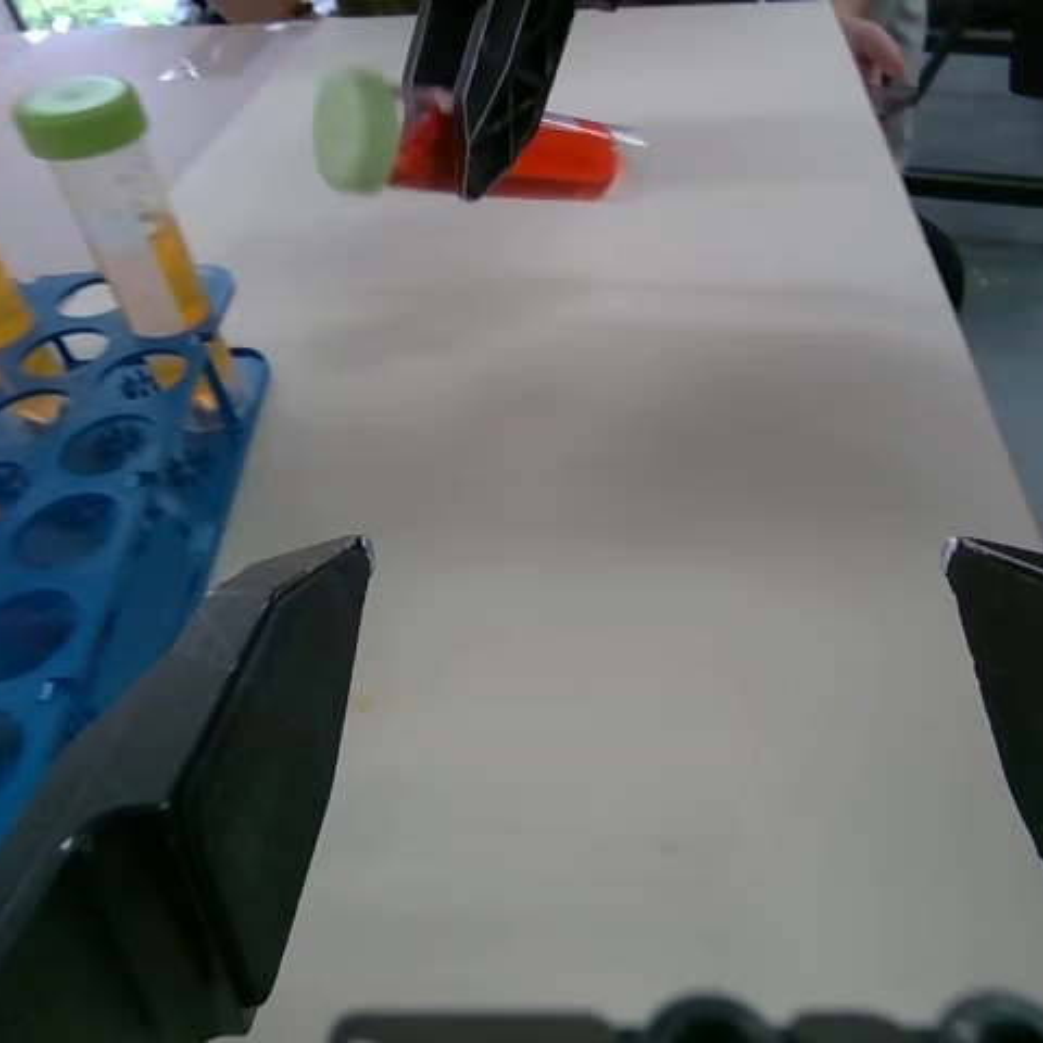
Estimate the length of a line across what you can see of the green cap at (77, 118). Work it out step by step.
True size ≈ 3.4 cm
Opposite edges: (22, 137), (138, 99)
Apparent size = √((138 - 22)² + (137 - 99)²) = 122 px
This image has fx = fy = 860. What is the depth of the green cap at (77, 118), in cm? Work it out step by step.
Distance = focal length × true size / apparent size = 860 × 3.4 / 122 = 24.0 cm
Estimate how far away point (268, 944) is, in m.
0.070
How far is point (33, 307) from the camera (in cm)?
30.3
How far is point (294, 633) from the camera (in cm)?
7.7
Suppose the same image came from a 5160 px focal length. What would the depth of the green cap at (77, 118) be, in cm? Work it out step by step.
Distance = focal length × true size / apparent size = 5160 × 3.4 / 122 = 143.8 cm
